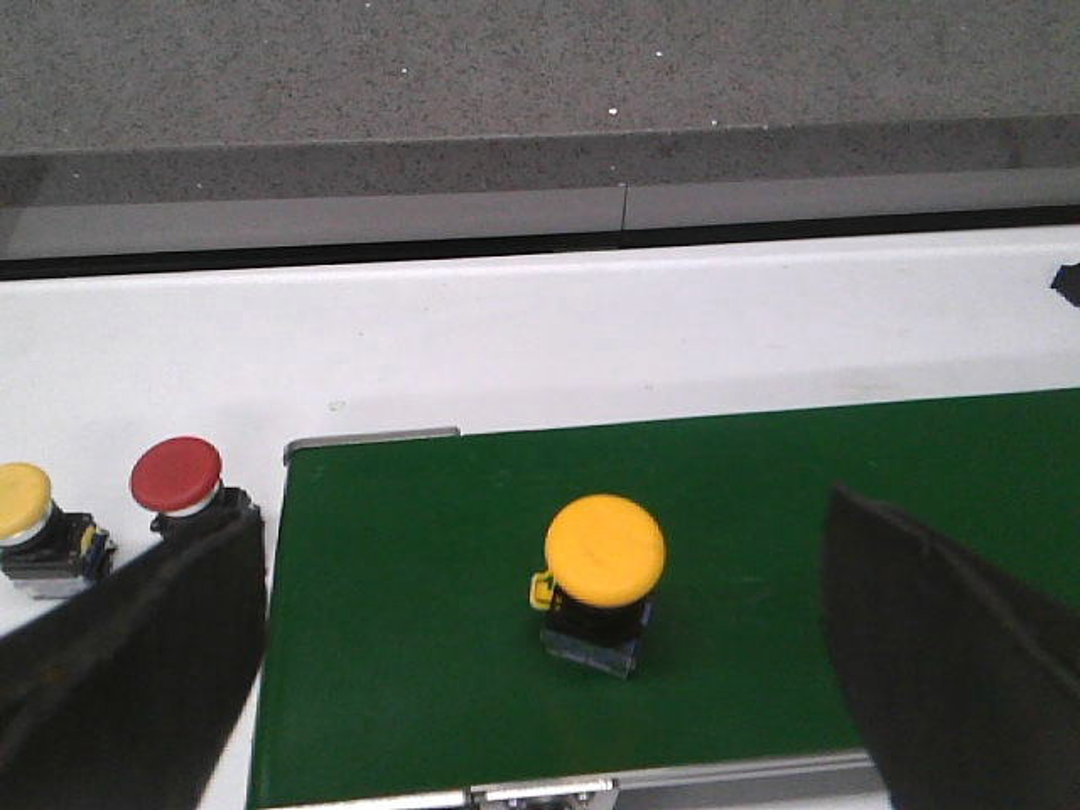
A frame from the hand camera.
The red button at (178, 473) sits 36.1 cm from the camera.
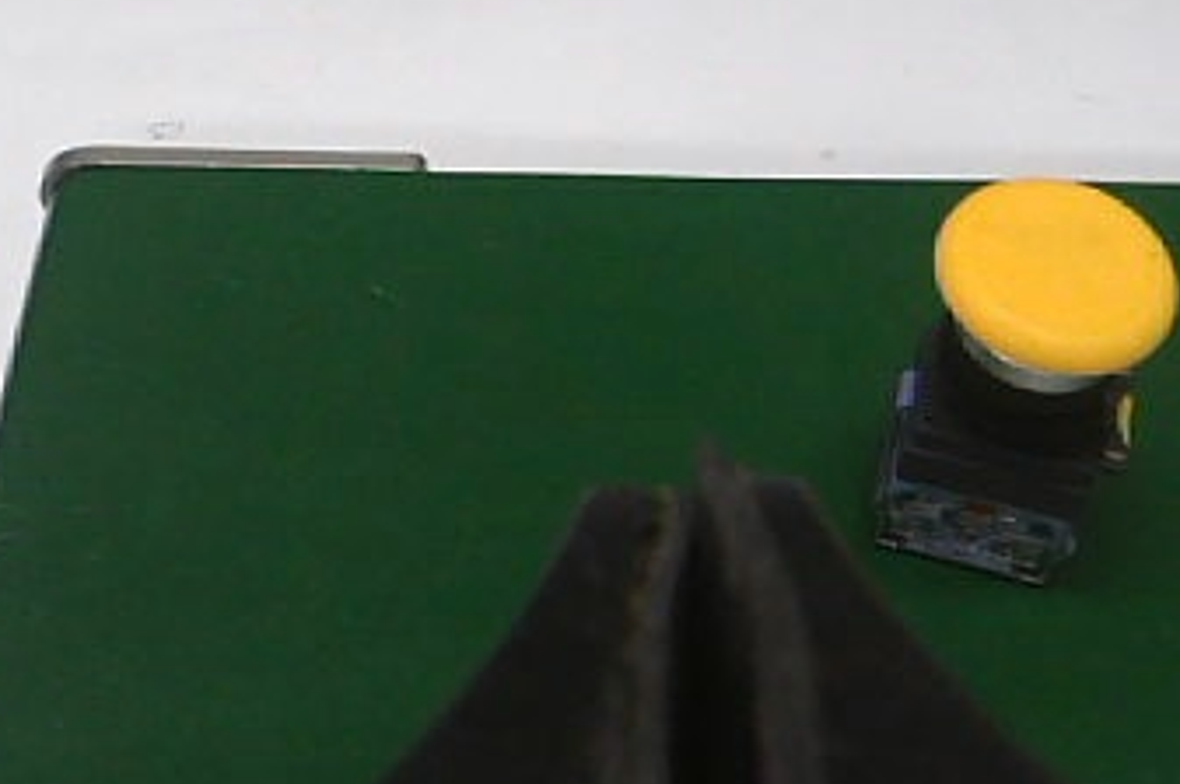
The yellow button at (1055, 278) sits 26.6 cm from the camera.
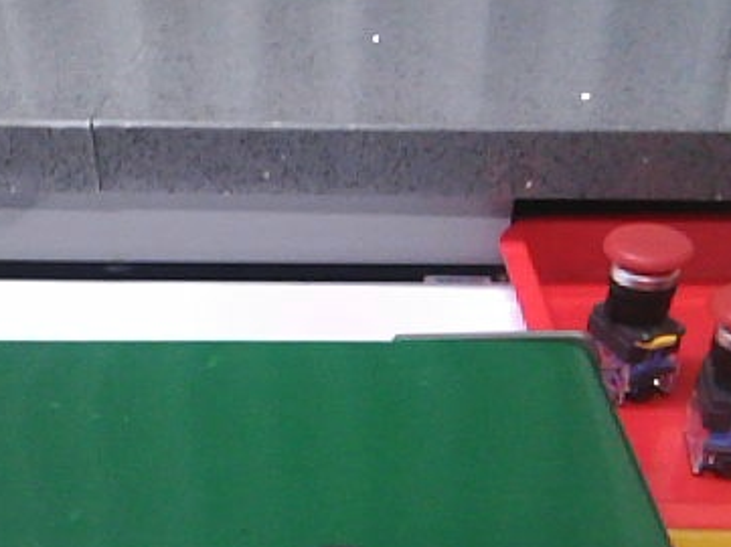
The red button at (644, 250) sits 43.1 cm from the camera.
